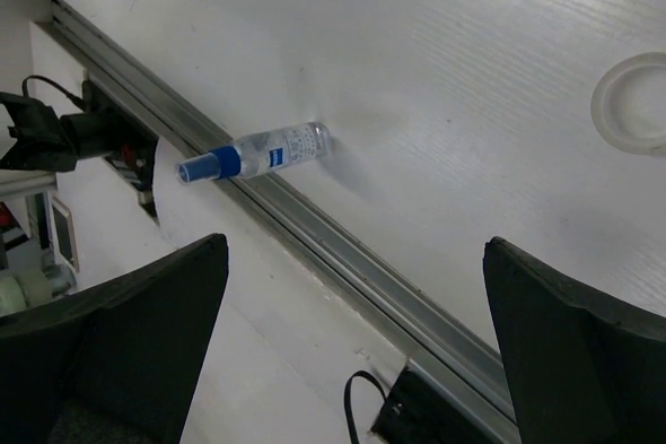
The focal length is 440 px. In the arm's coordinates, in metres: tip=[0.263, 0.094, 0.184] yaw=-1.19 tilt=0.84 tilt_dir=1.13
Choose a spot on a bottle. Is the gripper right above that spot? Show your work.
Bottle: at (254, 155)
Where the gripper would land: (528, 158)
Gap right in the picture: about -0.174 m
Gap up in the picture: about -0.009 m
Picture right, in the arm's axes = (cos(yaw), sin(yaw)) = (cos(-1.19), sin(-1.19)) = (0.372, -0.928)
Picture up, in the arm's axes = (-sin(yaw), cos(yaw)) = (0.928, 0.372)
Move = gap right * picture right + gap up * picture up = -0.174 * (0.372, -0.928) + (-0.009) * (0.928, 0.372) = (-0.073, 0.158) m
New position = tip + move = (0.263, 0.094) + (-0.073, 0.158) = (0.190, 0.252) m
Length of the move = sqrt((-0.073)^2 + 0.158^2) = 0.174 m
Lined up (within 0.02 m)? 0.174 >= 0.02, so no
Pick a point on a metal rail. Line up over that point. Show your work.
Metal rail: at (465, 370)
Where the gripper would land: (528, 158)
Gap right in the picture: about -0.036 m
Gap up in the picture: about -0.183 m
Picture right, in the arm's axes = (cos(yaw), sin(yaw)) = (cos(-1.19), sin(-1.19)) = (0.372, -0.928)
Picture up, in the arm's axes = (-sin(yaw), cos(yaw)) = (0.928, 0.372)
Move = gap right * picture right + gap up * picture up = -0.036 * (0.372, -0.928) + (-0.183) * (0.928, 0.372) = (-0.183, -0.035) m
New position = tip + move = (0.263, 0.094) + (-0.183, -0.035) = (0.080, 0.059) m
Length of the move = sqrt((-0.183)^2 + (-0.035)^2) = 0.186 m
Already lined up (within 0.02 m)? 0.186 >= 0.02, so no
